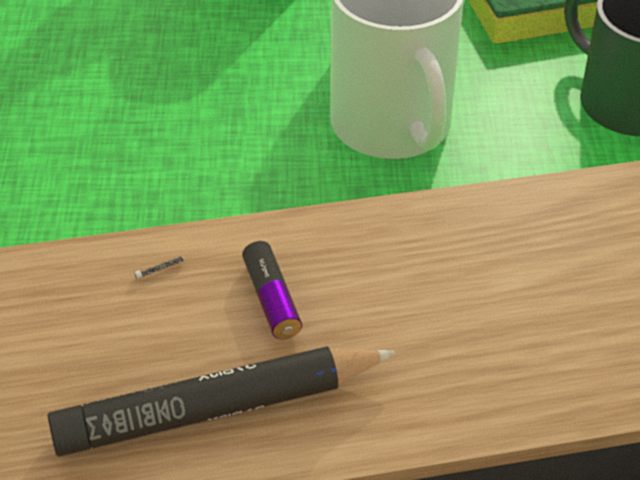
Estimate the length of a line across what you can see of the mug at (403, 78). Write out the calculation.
Actual size ≈ 8.5 cm
Edges: (331, 78), (455, 79)
Size in pixels = √((455 − 331)² + (79 − 78)²) = 124 px
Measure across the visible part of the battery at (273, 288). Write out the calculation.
Actual size ≈ 1.4 cm
Edges: (257, 295), (285, 284)
Size in pixels = √((285 − 257)² + (295 − 284)²) = 30 px
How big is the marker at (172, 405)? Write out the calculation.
Actual size ≈ 14.8 cm
Edges: (51, 434), (394, 353)
Size in pixels = √((394 − 51)² + (434 − 353)²) = 352 px
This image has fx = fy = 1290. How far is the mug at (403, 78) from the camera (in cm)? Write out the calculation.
Depth = focal length × actual size / size in pixels = 1290 × 8.5 / 124 = 88.4 cm
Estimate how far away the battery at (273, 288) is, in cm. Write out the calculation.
Depth = focal length × actual size / size in pixels = 1290 × 1.4 / 30 = 60.2 cm
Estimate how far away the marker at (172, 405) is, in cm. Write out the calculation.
Depth = focal length × actual size / size in pixels = 1290 × 14.8 / 352 = 54.2 cm
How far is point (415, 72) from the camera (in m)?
0.84
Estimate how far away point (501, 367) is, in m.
0.57
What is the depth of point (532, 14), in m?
0.97
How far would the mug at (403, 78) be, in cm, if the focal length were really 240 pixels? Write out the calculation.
Depth = focal length × actual size / size in pixels = 240 × 8.5 / 124 = 16.5 cm
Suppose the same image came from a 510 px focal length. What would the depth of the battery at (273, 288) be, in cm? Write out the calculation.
Depth = focal length × actual size / size in pixels = 510 × 1.4 / 30 = 23.8 cm
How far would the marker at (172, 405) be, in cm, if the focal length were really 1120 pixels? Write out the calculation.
Depth = focal length × actual size / size in pixels = 1120 × 14.8 / 352 = 47.1 cm
